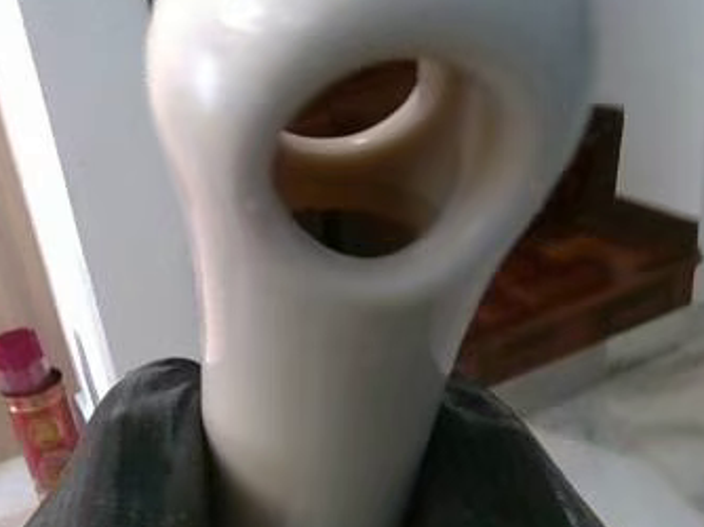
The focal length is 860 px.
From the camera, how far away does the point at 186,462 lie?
0.226ft

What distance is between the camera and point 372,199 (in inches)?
2.80

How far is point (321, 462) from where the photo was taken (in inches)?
2.75

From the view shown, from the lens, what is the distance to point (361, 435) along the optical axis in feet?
0.226

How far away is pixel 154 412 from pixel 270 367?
0.046 feet

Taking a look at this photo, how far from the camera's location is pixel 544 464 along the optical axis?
0.256 feet

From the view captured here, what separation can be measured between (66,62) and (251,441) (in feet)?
3.219

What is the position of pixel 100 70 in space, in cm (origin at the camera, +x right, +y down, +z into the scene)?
(-29.1, -22.4, 98.6)

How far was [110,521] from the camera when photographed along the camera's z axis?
0.061 meters

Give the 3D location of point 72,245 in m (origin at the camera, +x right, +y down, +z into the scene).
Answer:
(-0.357, -0.024, 1.074)

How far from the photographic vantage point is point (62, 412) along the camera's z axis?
1330mm

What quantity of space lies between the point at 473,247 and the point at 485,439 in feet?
0.067

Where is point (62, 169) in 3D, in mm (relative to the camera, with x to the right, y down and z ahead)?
(-343, -112, 996)

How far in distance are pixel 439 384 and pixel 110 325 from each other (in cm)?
105.9

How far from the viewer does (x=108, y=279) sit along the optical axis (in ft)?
3.478

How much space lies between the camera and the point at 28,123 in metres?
1.090

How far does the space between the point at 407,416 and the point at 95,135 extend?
995 mm
